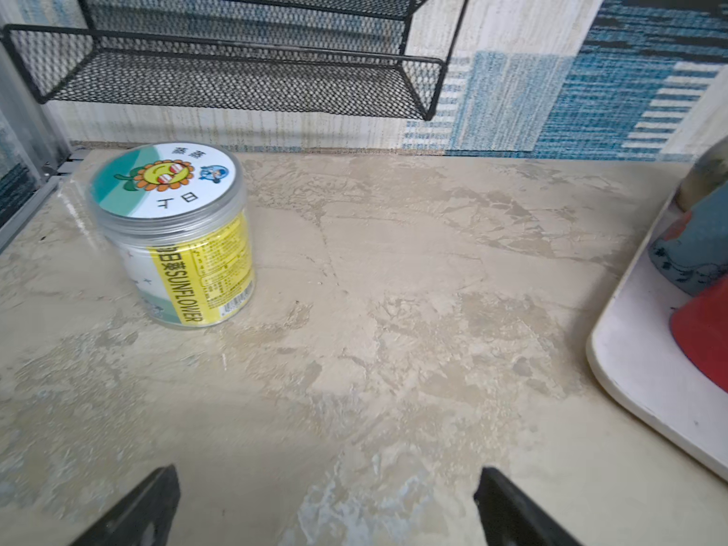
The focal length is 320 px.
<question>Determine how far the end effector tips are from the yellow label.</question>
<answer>125 millimeters</answer>
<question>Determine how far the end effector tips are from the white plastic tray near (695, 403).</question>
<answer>257 millimeters</answer>
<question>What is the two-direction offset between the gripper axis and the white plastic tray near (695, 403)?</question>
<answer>right: 234 millimeters, down: 70 millimeters</answer>
